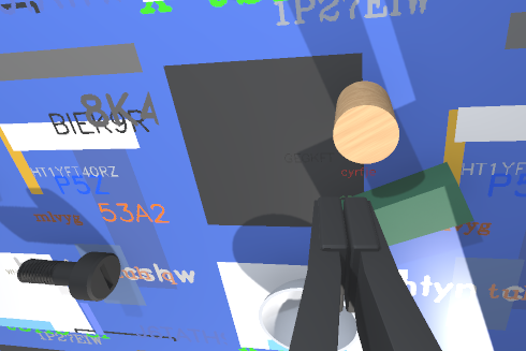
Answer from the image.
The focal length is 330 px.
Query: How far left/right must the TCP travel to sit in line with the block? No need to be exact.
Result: 6cm to the right
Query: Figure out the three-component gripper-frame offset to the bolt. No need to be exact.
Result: 19cm to the left, 15cm down, 11cm forward
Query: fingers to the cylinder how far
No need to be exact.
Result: 8cm
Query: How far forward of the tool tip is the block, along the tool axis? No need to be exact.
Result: 9cm
